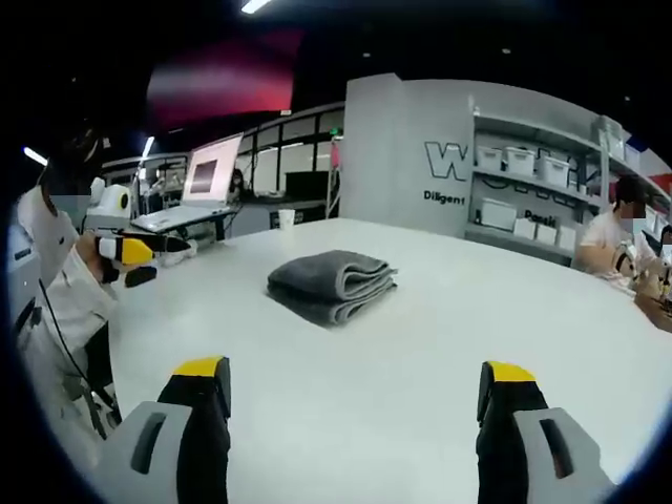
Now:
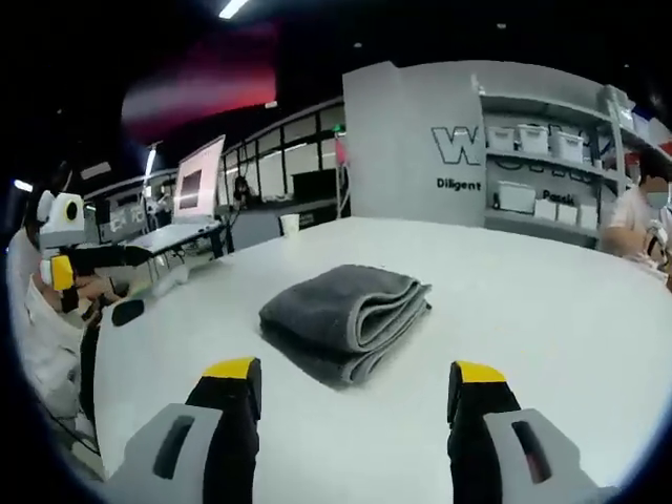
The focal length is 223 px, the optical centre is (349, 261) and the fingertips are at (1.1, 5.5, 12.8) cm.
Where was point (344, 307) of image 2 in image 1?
[334, 269]
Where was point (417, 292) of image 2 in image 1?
[385, 271]
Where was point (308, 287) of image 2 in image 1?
[309, 260]
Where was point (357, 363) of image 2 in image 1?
[340, 306]
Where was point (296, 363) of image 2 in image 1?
[294, 311]
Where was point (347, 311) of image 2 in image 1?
[336, 271]
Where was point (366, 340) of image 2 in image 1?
[348, 293]
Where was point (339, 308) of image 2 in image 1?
[332, 269]
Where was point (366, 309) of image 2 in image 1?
[348, 272]
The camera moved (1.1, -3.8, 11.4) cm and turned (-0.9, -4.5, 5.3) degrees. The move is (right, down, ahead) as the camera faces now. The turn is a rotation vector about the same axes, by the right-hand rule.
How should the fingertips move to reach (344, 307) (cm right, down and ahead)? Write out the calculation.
Match in image 1: (334, 269)
Lens distortion: small
Corrected for the turn = (334, 269) rotated by (0.9, 4.5, -5.3) degrees = (352, 266)
Disparity in y = 266 - 307 = -41 px
Pixels from centre = 266 - 261 = 5 px
Depth = (focal length * move down - pixels from centre * move ahead) / disparity = (223 * (-3.8) - 5 * 11.4) / (-41) = (-847.4 - 57) / (-41) = -904.4 / (-41) = 22.1 cm
Right of the camera = (x - centre x) * depth / focal length = (344 - 349) * 22.1 / 223 = -0.5 cm
Down from the camera = (y - centre y) * depth / focal length = (307 - 261) * 22.1 / 223 = 4.6 cm
Offset = (right, down, depth) - fingertips = (-0.5, 4.6, 22.1) - (1.1, 5.5, 12.8) = (-1.6, -0.9, 9.3) cm
Between the fingers? no
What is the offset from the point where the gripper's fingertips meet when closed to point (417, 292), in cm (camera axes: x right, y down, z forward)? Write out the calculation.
Match in image 1: (385, 271)
Lens distortion: small
Corrected for the turn = (385, 271) rotated by (0.9, 4.5, -5.3) degrees = (404, 263)
Disparity in y = 263 - 292 = -29 px
Pixels from centre = 263 - 261 = 2 px
Depth = (focal length * move down - pixels from centre * move ahead) / disparity = (223 * (-3.8) - 2 * 11.4) / (-29) = (-847.4 - 22.8) / (-29) = -870.2 / (-29) = 30.0 cm
Right of the camera ≈ 9.6 cm
Down from the camera ≈ 4.3 cm
Offset = (right, down, depth) - fingertips = (9.6, 4.3, 30.0) - (1.1, 5.5, 12.8) = (8.5, -1.2, 17.2) cm
Between the fingers? no
